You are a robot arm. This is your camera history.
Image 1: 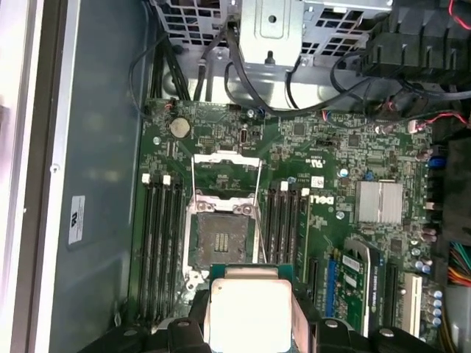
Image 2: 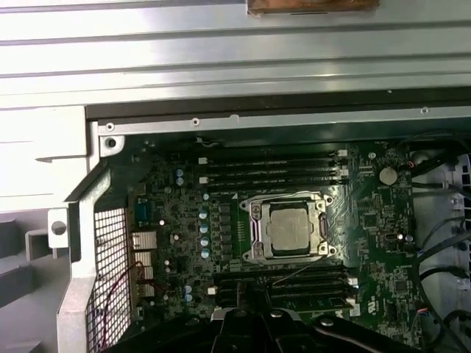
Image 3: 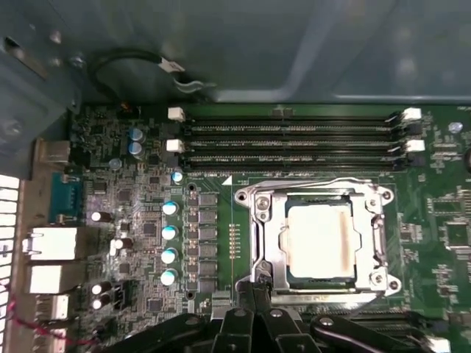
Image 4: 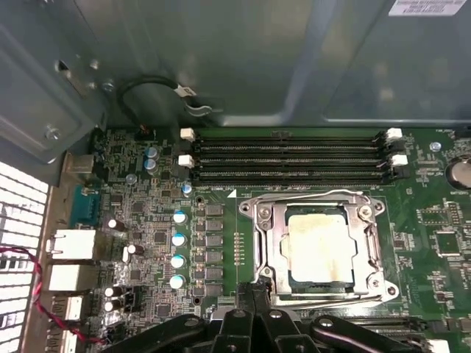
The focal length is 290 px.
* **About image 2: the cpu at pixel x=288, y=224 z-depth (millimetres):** 312
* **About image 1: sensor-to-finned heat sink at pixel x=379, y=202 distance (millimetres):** 292
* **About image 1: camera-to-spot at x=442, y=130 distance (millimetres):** 294
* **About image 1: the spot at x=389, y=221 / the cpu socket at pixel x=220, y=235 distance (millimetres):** 170
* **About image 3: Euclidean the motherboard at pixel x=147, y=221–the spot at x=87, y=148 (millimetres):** 63
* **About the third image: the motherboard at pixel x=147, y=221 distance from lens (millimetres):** 185
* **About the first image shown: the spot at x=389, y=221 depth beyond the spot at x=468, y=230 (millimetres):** 42
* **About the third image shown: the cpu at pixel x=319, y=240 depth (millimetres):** 177
